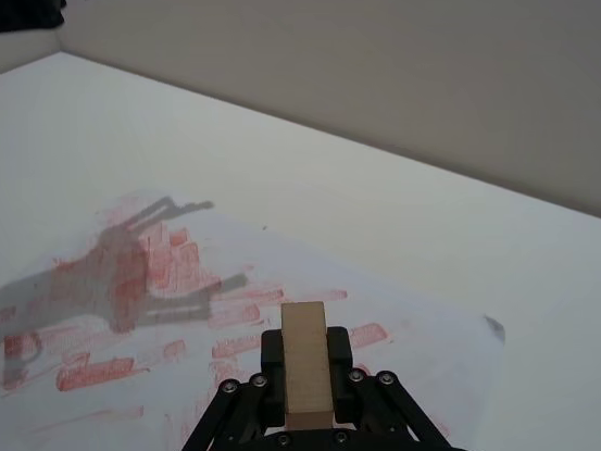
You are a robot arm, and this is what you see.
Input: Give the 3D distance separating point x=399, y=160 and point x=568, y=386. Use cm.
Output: 20.5 cm
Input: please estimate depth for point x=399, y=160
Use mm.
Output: Its depth is about 360 mm.
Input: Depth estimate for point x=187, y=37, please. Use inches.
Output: I'd say 17.9 in.
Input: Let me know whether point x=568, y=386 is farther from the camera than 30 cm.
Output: No.
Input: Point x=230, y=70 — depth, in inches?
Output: The camera is 17.5 in from point x=230, y=70.
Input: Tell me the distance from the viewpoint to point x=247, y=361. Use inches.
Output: 9.3 in.
